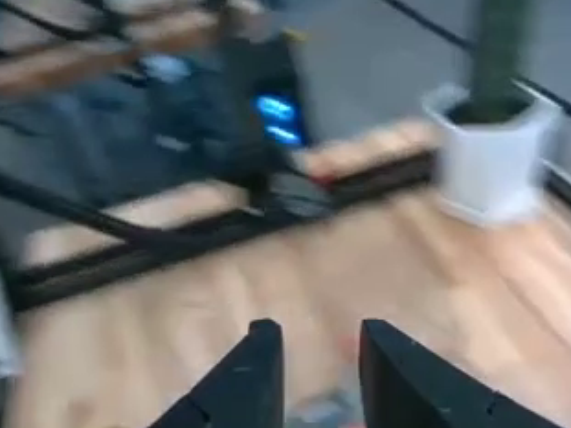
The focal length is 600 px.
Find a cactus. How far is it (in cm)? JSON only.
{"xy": [502, 35], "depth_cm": 63.7}
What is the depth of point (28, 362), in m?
0.733
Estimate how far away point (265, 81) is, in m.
0.785
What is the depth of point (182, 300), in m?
0.770
